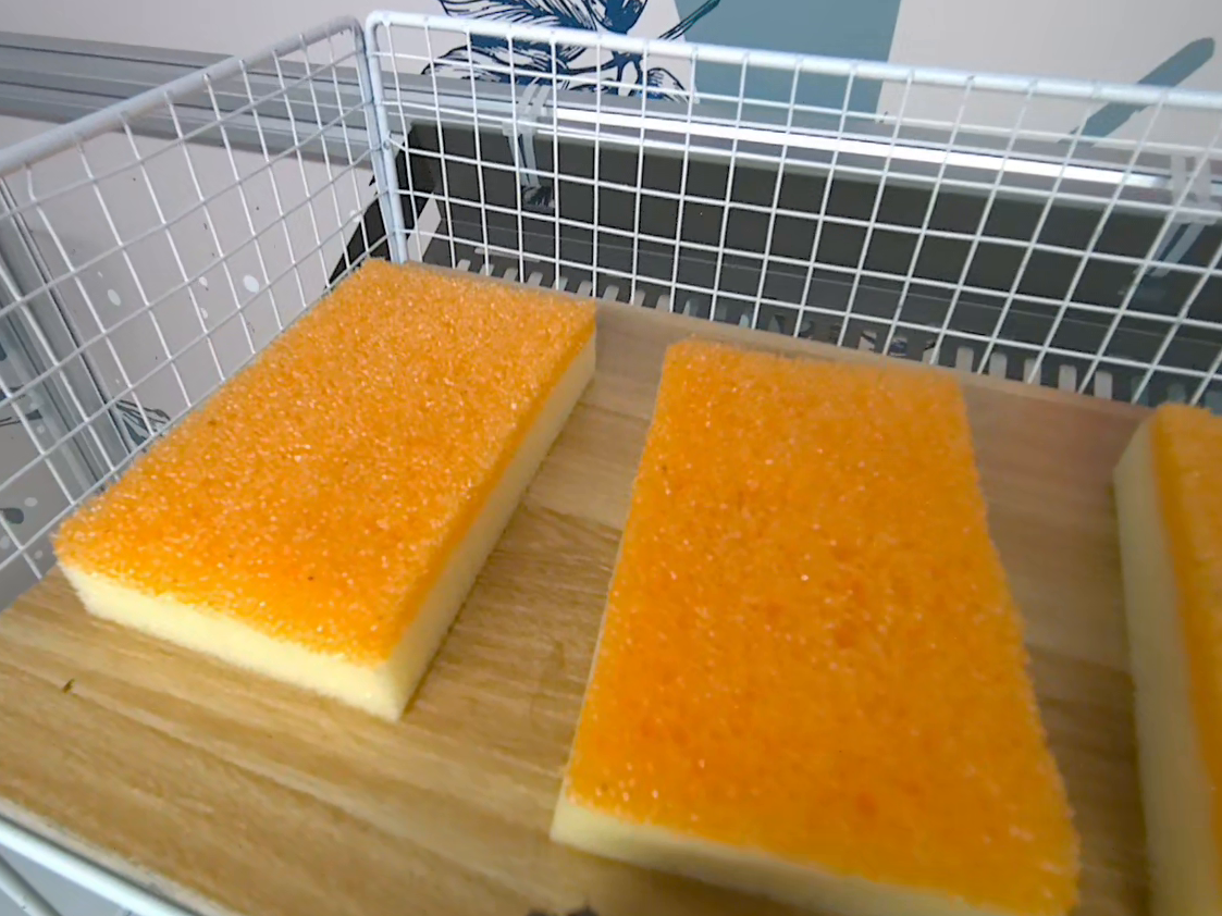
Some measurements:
Would the orange sponge at x=807, y=749 make it through a 0.031 meters-wide passage? Format: JSON -> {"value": false}
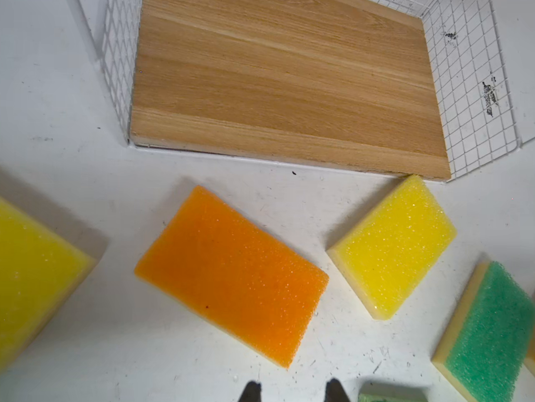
Would the yellow sponge at x=389, y=250 make it through a 0.05 meters-wide passage? Format: JSON -> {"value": false}
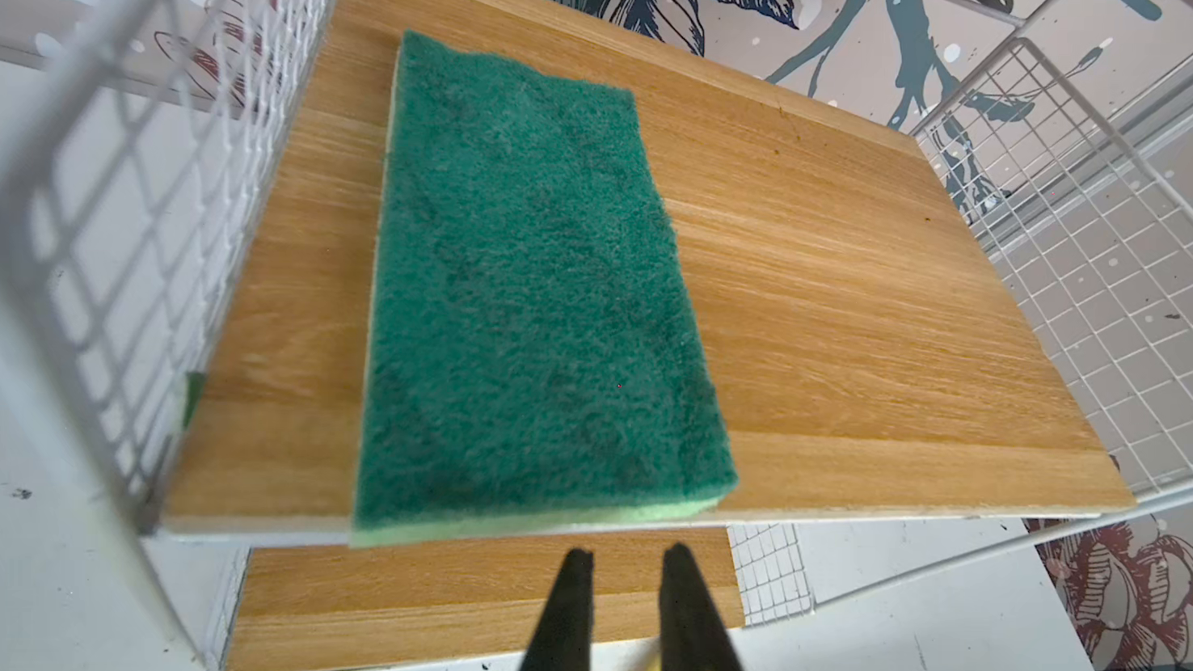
Would the dark green sponge at x=539, y=408 make it through a 0.1 meters-wide passage? Format: JSON -> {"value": true}
